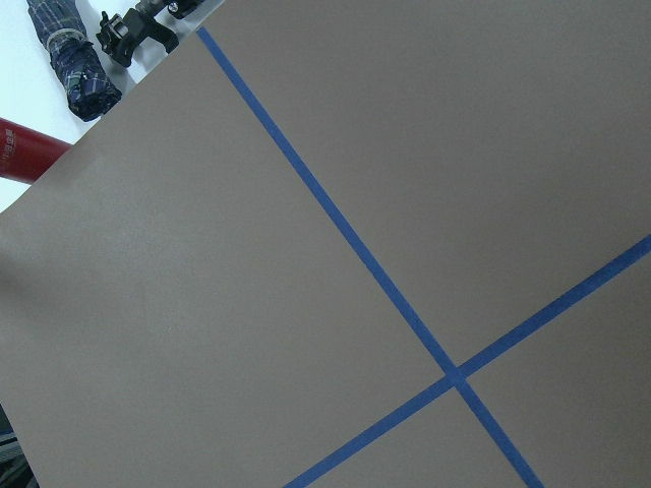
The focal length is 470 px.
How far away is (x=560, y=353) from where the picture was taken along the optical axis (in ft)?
1.146

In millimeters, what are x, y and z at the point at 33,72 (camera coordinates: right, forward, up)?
(-400, 642, 238)

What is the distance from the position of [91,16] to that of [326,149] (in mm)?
435

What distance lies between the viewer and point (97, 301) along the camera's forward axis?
471 mm

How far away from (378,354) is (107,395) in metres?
0.270

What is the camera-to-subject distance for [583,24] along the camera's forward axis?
36.6cm

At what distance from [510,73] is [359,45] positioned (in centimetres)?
13.0

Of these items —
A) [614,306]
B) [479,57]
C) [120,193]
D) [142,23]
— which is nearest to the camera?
[614,306]

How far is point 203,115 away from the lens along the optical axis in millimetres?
455

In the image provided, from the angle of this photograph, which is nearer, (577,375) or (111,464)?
(577,375)

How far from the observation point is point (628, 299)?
0.340 meters

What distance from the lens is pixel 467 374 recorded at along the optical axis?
14.40 inches

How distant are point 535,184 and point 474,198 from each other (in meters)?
0.046

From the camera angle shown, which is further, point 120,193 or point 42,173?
point 42,173

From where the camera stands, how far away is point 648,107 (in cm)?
34.8

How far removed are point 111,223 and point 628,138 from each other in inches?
18.11

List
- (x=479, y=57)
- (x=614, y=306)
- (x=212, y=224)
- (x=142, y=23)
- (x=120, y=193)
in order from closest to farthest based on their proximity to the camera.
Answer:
(x=614, y=306)
(x=479, y=57)
(x=212, y=224)
(x=120, y=193)
(x=142, y=23)

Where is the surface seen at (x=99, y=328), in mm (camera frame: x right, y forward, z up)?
(-224, 467, -81)

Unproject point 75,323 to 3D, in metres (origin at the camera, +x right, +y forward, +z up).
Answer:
(-0.252, 0.476, -0.078)

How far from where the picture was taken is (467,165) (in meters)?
0.381

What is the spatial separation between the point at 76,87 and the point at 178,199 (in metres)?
0.235

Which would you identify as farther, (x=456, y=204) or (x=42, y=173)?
(x=42, y=173)

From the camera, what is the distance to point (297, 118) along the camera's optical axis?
427 millimetres
